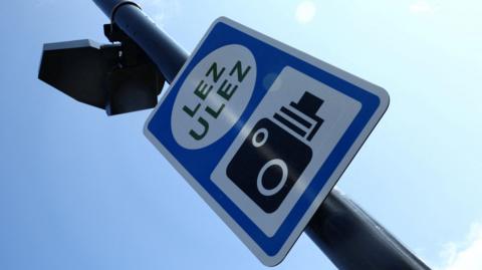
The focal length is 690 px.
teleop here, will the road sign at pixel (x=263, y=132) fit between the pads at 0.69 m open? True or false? true
